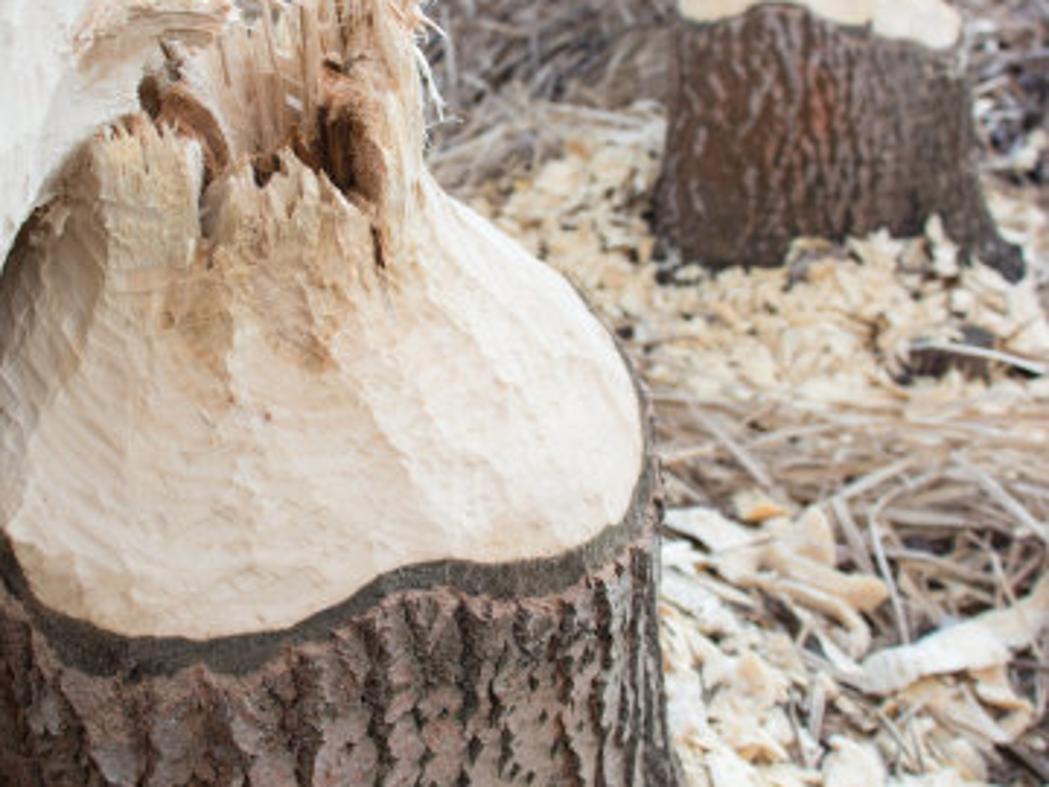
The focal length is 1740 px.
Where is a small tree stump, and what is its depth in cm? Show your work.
Position in the image: (814, 141)
Edge pixels: (671, 123), (974, 161)
Size in the image = √((974 - 671)² + (161 - 123)²) = 305 px
Real size ≈ 34.4 cm
Distance = focal length · real size / size in the image = 1740 · 34.4 / 305 = 196.2 cm
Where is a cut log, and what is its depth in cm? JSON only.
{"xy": [298, 581], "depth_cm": 93.2}
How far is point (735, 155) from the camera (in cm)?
199.4
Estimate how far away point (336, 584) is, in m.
0.936
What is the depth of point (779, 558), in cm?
150.8
